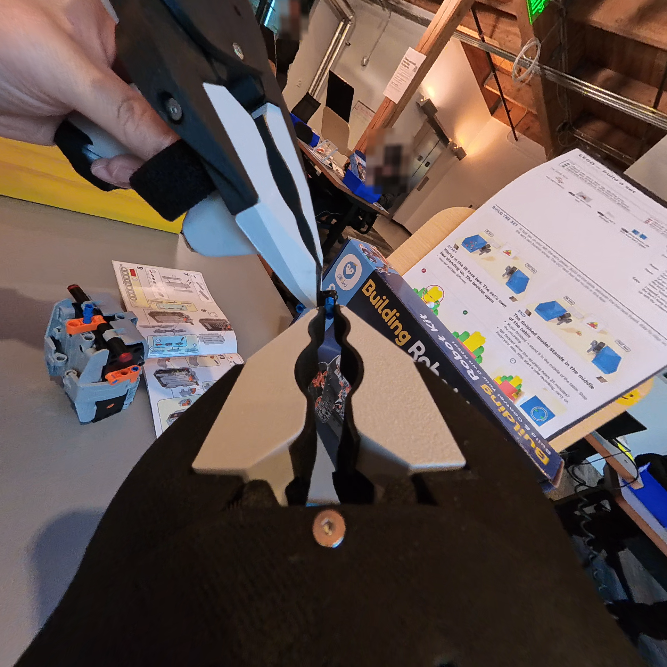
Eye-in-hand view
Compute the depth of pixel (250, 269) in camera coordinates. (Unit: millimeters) 600mm.
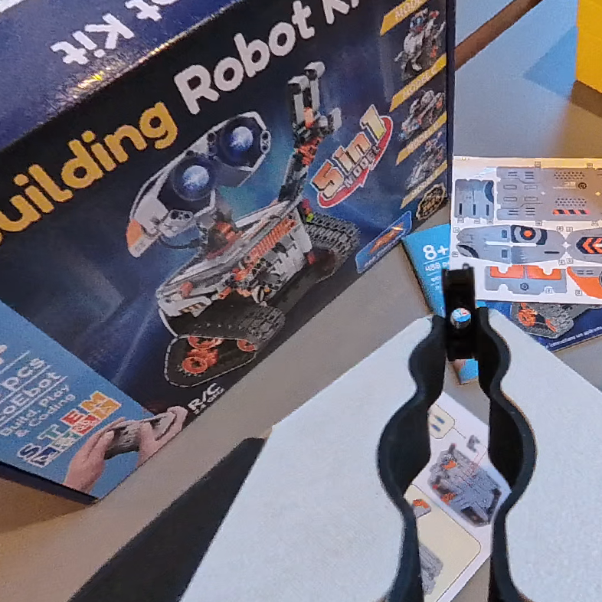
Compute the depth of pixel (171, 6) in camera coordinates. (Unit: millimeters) 264mm.
